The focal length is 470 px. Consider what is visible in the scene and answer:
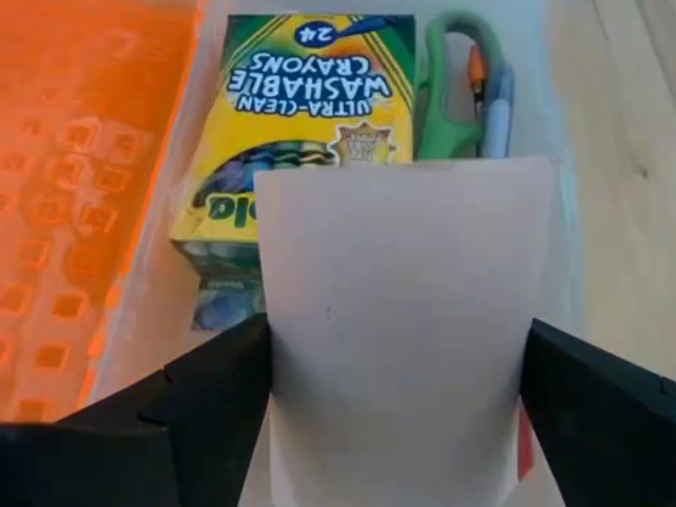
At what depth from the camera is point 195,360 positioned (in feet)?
0.265

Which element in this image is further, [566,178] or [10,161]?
[566,178]

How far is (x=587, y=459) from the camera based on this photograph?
0.249ft

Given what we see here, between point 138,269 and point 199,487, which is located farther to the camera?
point 138,269

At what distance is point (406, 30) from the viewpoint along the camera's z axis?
166 mm

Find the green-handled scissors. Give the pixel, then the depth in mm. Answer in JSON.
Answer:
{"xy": [454, 90], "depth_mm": 194}

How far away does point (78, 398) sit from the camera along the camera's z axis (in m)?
0.142

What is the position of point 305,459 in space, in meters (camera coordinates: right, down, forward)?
(-0.007, 0.044, 0.098)

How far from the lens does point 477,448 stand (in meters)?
0.094

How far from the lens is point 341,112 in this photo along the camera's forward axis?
0.148 meters

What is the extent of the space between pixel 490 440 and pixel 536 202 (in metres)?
0.050

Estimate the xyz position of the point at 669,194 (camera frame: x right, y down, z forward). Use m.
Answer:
(0.147, -0.026, 0.199)

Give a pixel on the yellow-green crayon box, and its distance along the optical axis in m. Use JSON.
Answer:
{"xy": [285, 119], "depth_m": 0.148}

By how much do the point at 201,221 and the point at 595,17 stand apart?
0.241 metres

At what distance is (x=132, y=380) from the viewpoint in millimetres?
138

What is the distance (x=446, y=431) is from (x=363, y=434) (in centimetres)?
1.7

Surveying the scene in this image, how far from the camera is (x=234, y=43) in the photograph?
0.548ft

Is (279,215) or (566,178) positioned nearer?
(279,215)

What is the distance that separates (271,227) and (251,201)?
0.049m
